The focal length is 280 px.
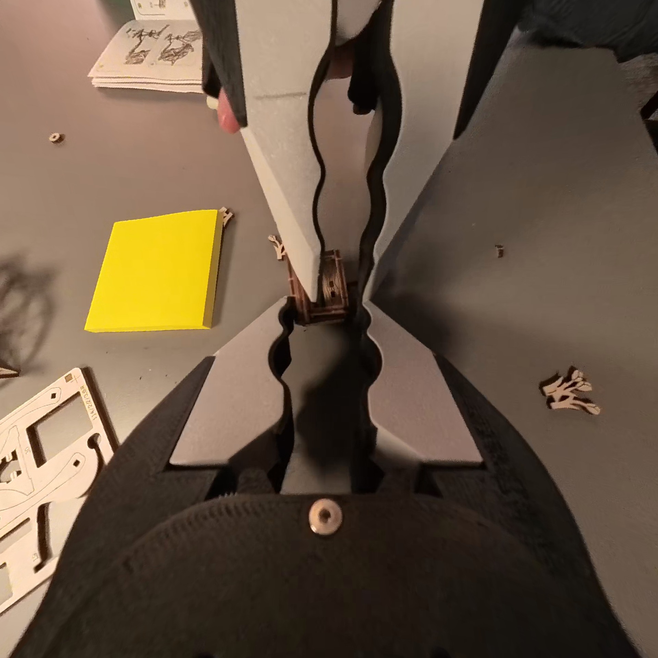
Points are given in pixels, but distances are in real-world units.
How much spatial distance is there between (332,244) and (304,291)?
54 mm

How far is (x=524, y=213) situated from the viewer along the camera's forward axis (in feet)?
0.517

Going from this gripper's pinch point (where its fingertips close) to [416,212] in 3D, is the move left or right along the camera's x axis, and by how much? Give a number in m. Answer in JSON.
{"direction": "right", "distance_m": 0.032}

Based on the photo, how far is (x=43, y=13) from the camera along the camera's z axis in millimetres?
301

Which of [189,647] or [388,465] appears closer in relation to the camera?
[189,647]

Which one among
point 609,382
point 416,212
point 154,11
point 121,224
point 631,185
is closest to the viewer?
point 416,212

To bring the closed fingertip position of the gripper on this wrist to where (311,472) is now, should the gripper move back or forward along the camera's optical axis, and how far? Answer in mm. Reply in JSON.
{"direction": "back", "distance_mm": 19}

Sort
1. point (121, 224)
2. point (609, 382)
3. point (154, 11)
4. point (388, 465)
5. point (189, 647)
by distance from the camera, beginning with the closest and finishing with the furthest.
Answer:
1. point (189, 647)
2. point (388, 465)
3. point (609, 382)
4. point (121, 224)
5. point (154, 11)

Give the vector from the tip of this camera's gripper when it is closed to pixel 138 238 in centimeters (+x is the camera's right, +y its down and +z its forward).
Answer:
(-12.5, -4.4, 2.9)

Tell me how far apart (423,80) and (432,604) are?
12.1 centimetres

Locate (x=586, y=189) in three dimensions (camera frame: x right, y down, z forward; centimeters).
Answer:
(14.6, -7.9, 15.7)

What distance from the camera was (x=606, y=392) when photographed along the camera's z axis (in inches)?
4.97

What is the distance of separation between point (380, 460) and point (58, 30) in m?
0.501

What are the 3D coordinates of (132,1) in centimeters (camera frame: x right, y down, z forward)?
(-18.4, -30.7, 25.9)

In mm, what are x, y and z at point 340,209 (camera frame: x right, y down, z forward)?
(7, -76, 176)

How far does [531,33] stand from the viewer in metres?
0.197

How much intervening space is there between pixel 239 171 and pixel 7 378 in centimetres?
19.4

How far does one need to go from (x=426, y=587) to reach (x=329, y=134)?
0.770 ft

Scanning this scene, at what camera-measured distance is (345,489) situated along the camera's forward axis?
5.08 inches

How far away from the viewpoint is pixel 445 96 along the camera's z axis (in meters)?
0.083

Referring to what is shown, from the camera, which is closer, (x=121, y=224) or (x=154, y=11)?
(x=121, y=224)

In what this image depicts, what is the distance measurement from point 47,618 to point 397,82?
13.8cm

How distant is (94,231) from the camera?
0.198 m

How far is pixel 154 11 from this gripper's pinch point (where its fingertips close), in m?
0.344

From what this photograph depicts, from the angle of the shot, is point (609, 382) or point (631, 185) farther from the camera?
point (631, 185)

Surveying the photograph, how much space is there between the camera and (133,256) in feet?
0.582

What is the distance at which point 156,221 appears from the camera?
18.2cm
